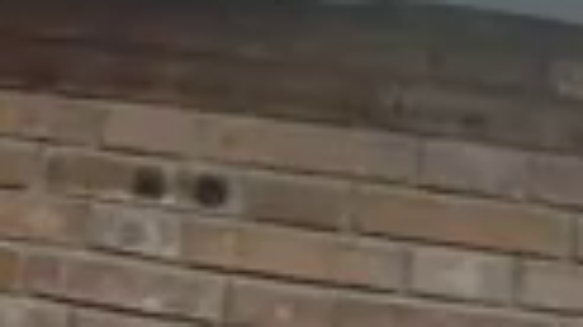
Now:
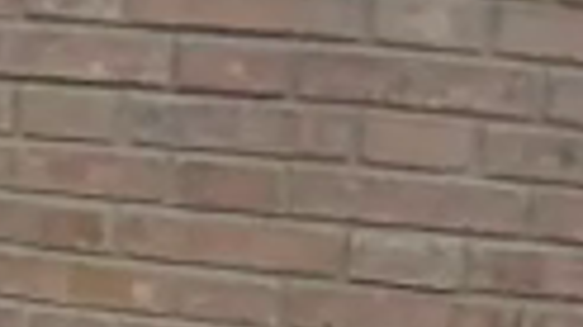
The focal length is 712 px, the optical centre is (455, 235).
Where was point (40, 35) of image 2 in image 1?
[98, 265]
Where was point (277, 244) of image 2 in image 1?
out of view
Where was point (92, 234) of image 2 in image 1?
out of view
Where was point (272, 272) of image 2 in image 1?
out of view
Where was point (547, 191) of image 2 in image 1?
out of view
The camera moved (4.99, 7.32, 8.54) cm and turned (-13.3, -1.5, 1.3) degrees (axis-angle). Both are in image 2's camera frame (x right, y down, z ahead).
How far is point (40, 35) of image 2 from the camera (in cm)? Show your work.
In image 1: (98, 265)
Lens distortion: too large to triangulate
Estimated depth ≈ 66.7 cm
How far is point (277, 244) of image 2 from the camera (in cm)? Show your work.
In image 1: out of view, so can't triangulate
Estimated depth ≈ 71.5 cm
